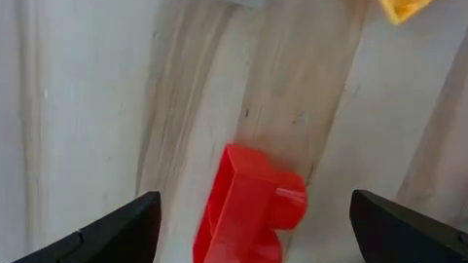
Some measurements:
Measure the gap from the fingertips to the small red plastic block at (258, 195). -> Around 0.016 meters, I'd say.
